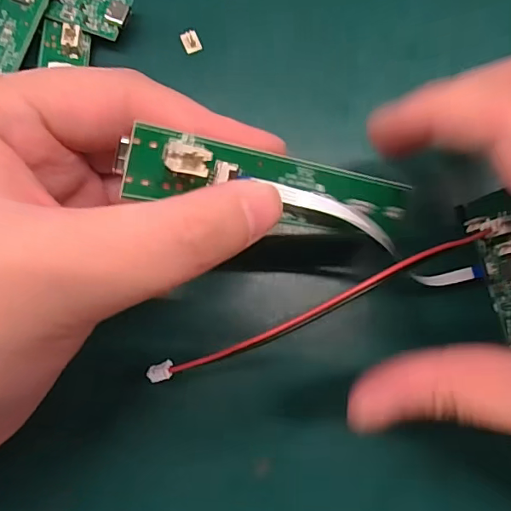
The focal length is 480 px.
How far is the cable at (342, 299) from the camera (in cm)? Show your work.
Opposite edges: (146, 377), (490, 233)
Actual size ≈ 11.7 cm
Size in the image = √((490 - 146)² + (377 - 233)²) = 373 px
Distance = focal length × actual size / size in the image = 480 × 11.7 / 373 = 15.1 cm
